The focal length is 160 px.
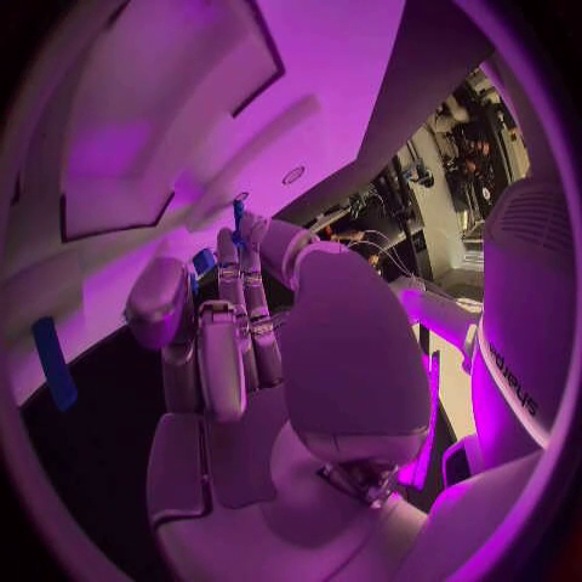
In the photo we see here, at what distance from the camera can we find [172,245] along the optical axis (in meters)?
0.115

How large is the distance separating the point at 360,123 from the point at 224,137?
0.390 ft

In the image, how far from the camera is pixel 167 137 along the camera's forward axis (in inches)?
1.19

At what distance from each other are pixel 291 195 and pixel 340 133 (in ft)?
0.327

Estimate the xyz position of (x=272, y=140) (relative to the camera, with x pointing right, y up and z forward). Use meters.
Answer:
(-0.008, 0.068, 0.076)

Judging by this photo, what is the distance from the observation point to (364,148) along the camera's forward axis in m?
0.174

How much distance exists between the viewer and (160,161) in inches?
1.35

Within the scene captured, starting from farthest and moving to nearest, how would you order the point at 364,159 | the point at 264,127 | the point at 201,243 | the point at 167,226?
1. the point at 364,159
2. the point at 201,243
3. the point at 167,226
4. the point at 264,127

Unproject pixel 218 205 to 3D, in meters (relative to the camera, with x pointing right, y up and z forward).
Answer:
(-0.050, 0.050, 0.106)

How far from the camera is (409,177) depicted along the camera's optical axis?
1.030 m

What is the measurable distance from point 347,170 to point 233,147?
0.762ft

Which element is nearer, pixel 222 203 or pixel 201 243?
pixel 222 203

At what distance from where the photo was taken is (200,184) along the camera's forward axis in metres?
0.080

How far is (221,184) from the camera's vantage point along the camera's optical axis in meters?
0.088

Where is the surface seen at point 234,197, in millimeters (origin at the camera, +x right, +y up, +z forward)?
(-39, 55, 108)

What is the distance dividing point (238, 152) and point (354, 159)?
7.57 inches

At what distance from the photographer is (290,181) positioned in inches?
5.55

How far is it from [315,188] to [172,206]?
0.220 m

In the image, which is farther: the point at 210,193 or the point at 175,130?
the point at 210,193

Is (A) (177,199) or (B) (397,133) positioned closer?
(A) (177,199)

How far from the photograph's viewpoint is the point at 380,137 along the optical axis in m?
0.159

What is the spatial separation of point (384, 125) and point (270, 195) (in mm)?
149

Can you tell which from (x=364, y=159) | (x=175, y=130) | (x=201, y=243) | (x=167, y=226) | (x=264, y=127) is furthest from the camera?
(x=364, y=159)
